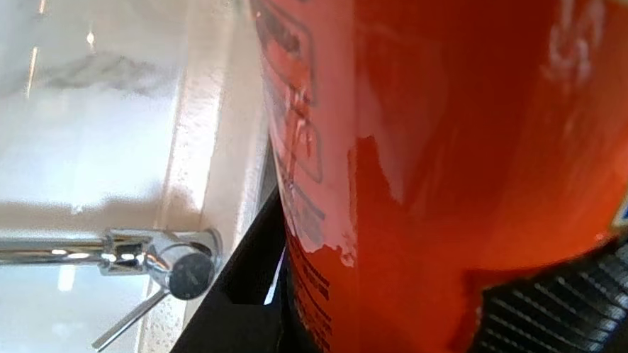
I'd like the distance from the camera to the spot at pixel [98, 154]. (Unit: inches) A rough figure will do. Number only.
19

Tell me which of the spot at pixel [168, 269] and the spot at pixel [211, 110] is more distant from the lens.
spot at pixel [211, 110]

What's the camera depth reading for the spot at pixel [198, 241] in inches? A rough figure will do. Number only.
20

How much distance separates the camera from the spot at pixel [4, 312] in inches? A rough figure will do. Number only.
18

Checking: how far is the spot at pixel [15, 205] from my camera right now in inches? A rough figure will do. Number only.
18

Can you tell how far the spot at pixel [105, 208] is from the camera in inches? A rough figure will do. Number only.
19

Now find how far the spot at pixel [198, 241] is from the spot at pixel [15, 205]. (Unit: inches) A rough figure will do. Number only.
6

